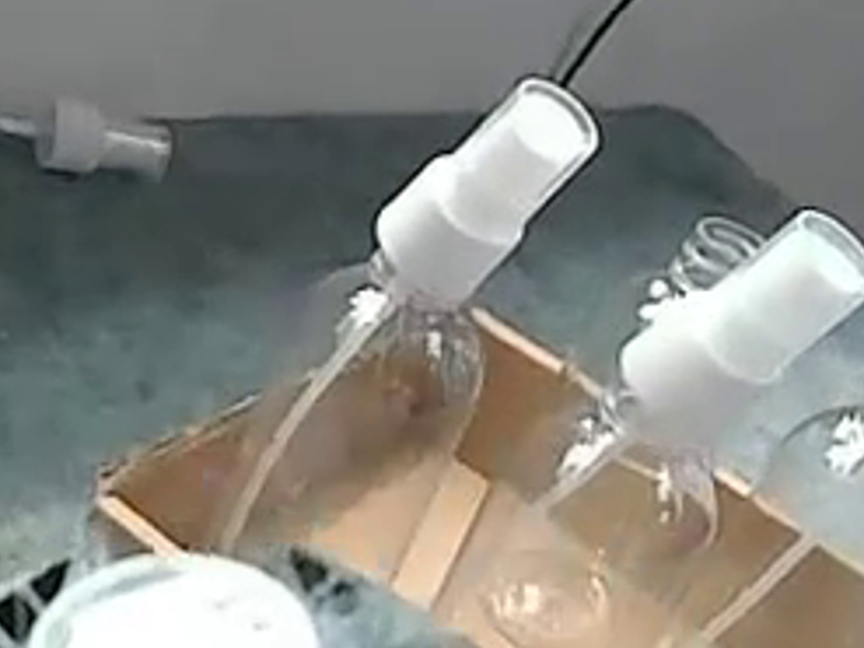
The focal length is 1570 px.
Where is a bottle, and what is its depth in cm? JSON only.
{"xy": [369, 408], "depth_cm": 30.8}
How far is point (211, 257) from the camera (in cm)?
50.0
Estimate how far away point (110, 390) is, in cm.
42.4
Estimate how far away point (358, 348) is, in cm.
30.5
